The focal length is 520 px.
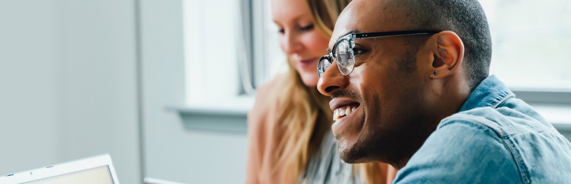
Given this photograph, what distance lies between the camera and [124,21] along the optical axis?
201 cm

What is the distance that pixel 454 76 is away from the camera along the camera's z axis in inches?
29.0

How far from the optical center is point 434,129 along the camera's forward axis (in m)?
0.75

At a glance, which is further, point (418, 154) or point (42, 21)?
point (42, 21)

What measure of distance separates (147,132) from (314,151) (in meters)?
0.88

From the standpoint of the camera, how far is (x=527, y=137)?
2.00 ft

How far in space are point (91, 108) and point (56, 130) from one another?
185 millimetres

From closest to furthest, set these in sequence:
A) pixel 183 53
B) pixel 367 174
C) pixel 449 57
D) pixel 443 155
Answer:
pixel 443 155
pixel 449 57
pixel 367 174
pixel 183 53

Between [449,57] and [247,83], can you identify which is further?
[247,83]

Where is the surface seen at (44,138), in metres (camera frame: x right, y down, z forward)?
(-0.98, 0.19, 2.11)

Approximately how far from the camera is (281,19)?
1.40 metres

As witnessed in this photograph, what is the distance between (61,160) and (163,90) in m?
0.62

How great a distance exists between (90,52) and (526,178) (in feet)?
6.16

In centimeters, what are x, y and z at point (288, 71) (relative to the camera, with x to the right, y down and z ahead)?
(1, -6, 158)

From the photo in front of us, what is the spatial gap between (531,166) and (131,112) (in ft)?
5.71

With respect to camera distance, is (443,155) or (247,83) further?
(247,83)

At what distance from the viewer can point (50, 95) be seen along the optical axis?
83.2 inches

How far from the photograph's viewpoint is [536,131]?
0.64 m

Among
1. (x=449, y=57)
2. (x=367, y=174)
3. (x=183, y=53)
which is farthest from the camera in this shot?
(x=183, y=53)

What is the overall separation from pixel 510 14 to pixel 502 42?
0.10 meters

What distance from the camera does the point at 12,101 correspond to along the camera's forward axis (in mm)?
1949

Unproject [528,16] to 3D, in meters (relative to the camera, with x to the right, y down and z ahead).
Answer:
(0.79, -0.24, 1.68)

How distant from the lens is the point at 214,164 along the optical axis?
199 cm
